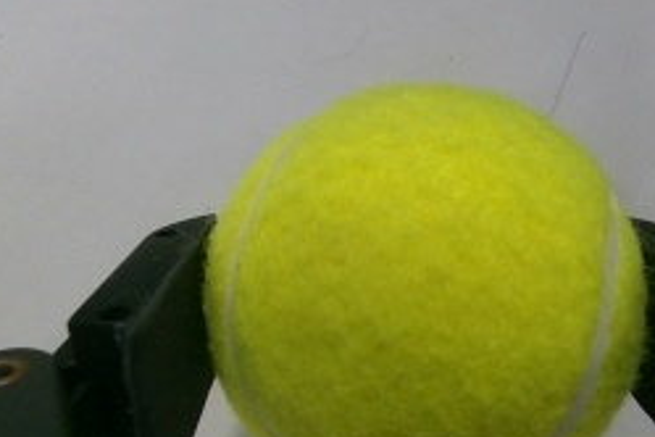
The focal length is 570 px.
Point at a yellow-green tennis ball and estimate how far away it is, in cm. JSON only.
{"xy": [424, 272], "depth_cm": 7.5}
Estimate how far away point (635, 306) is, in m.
0.083
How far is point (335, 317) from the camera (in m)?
0.079
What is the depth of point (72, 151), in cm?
16.6
